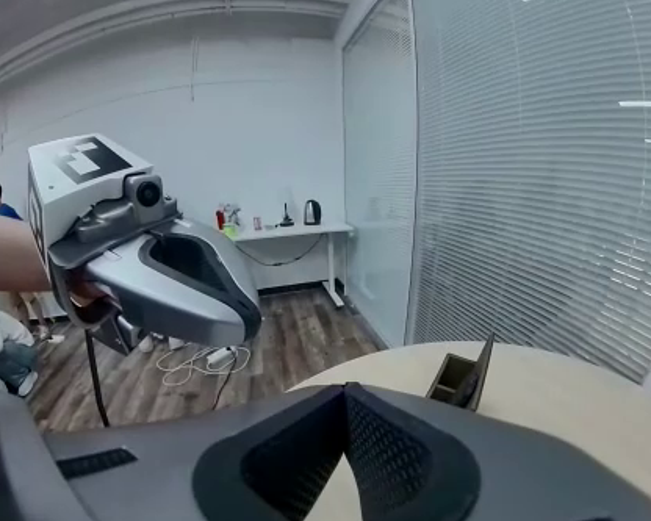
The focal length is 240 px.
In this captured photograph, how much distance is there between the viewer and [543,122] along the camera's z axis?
45.3 centimetres

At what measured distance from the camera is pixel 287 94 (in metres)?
1.85

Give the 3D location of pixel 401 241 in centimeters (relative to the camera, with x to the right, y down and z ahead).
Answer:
(43.1, -10.9, 130.4)

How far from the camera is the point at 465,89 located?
0.70 meters

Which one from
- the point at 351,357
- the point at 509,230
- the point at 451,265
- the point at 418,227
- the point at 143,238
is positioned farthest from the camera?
the point at 351,357

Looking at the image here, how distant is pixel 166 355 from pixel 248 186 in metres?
1.50

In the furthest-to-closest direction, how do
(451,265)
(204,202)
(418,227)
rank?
1. (204,202)
2. (418,227)
3. (451,265)

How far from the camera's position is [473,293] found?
2.728ft

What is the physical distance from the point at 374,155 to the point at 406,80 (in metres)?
0.52

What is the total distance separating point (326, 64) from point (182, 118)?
1350 mm

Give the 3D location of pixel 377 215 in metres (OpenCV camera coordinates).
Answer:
(0.348, -0.306, 1.546)

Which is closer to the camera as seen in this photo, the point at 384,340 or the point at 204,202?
the point at 384,340

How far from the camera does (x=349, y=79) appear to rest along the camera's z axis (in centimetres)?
167.7

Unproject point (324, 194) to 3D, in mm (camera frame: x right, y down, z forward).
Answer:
(-11, -597, 2118)

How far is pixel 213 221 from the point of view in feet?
6.60

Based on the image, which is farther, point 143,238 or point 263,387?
point 263,387

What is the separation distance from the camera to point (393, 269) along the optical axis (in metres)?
1.42

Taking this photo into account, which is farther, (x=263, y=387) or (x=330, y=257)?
(x=330, y=257)

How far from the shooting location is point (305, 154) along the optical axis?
2.00 metres

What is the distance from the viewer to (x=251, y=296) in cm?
11.8

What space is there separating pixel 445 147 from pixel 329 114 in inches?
56.47

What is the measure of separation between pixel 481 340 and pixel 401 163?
0.97 meters

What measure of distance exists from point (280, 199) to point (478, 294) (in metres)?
1.74
